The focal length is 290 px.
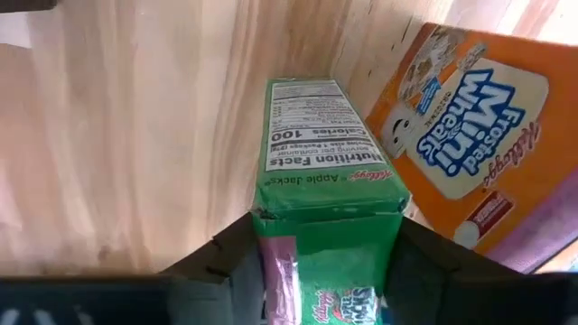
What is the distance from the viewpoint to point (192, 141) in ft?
0.632

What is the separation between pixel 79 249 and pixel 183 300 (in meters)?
0.252

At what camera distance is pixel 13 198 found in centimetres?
20.2

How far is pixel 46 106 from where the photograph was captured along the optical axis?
0.174m

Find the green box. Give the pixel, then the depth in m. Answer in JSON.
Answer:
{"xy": [327, 189], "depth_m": 0.076}

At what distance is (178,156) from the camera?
0.647ft

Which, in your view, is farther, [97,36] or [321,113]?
[97,36]

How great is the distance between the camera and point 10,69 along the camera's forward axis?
162 mm

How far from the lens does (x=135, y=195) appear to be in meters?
0.210

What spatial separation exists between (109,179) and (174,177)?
1.74 inches

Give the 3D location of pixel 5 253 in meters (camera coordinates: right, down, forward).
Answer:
(-0.224, 0.070, 0.225)

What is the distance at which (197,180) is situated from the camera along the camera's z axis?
0.208 metres

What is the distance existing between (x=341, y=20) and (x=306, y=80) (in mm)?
39

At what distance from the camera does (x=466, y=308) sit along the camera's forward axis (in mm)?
53

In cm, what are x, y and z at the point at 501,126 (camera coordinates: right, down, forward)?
(7.1, -1.3, 10.0)

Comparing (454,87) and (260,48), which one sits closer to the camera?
(454,87)

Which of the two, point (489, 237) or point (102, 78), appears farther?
point (102, 78)

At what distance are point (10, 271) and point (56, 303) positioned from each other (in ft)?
0.958
